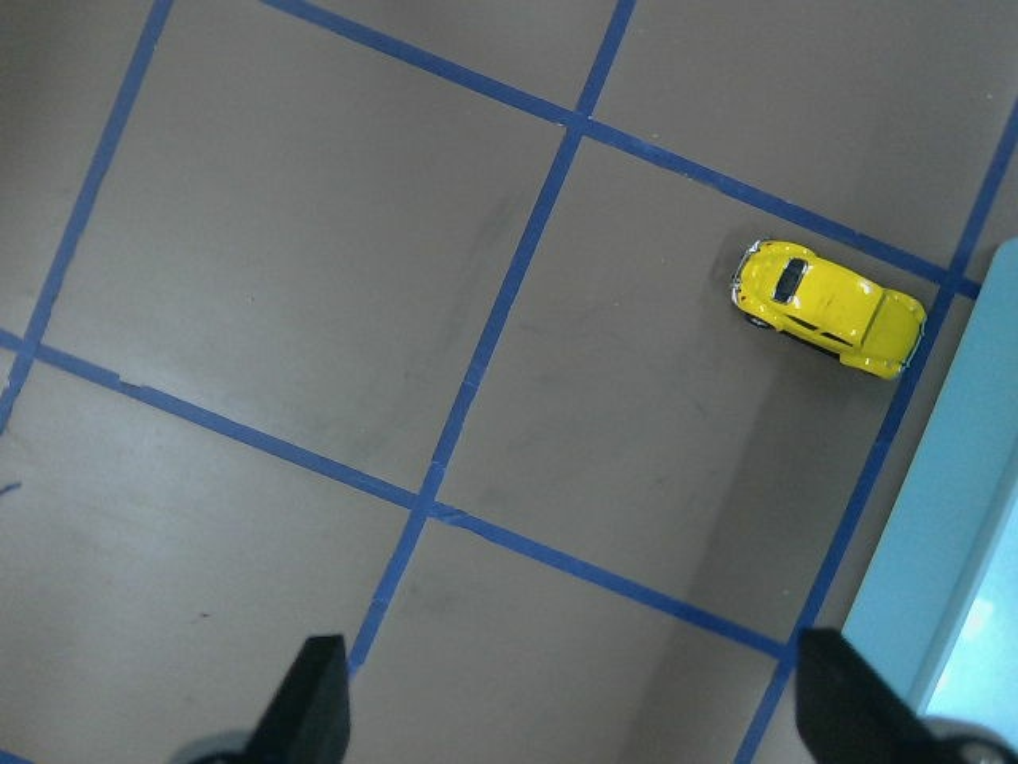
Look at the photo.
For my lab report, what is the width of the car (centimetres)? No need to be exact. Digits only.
4
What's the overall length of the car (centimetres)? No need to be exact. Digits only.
11
